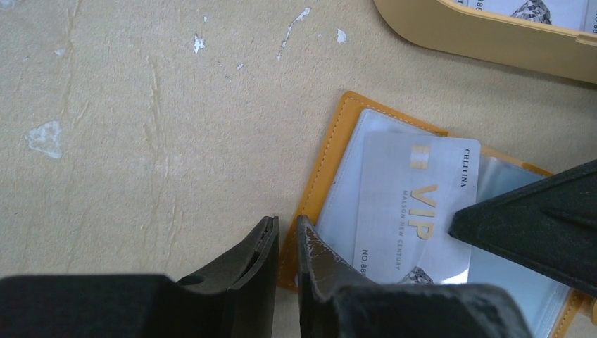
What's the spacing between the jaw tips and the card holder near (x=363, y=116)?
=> 6.6 cm.
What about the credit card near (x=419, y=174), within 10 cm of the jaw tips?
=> Yes.
